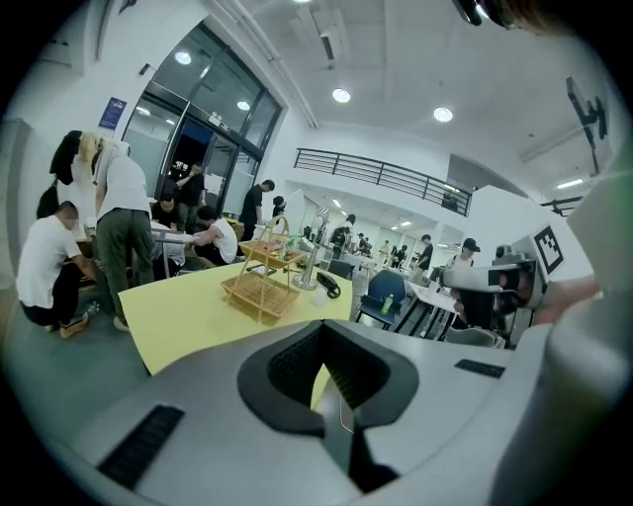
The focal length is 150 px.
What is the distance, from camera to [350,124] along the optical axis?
421.2 cm

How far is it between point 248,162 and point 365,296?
4.528m

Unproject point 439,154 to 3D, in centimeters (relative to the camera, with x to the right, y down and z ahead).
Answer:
(399.2, -311.3, 358.9)

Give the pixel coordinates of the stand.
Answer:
(262,287)

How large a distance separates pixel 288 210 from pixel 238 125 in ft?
9.415

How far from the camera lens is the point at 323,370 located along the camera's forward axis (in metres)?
0.345

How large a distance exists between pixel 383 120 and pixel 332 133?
174.7cm

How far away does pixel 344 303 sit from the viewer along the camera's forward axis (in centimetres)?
78.6

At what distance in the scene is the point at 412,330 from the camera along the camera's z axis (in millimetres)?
1390

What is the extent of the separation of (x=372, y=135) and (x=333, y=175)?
6.306 feet

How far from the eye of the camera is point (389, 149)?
402.3 centimetres

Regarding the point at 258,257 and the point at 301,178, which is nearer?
the point at 258,257

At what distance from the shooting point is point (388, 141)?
3990 mm

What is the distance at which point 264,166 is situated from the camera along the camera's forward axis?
3.959 meters

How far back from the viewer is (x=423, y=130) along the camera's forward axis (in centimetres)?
336.6

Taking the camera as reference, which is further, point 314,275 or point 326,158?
point 326,158

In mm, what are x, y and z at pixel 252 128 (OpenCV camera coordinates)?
(-1805, -3354, 3292)

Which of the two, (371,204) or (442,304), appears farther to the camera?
(371,204)
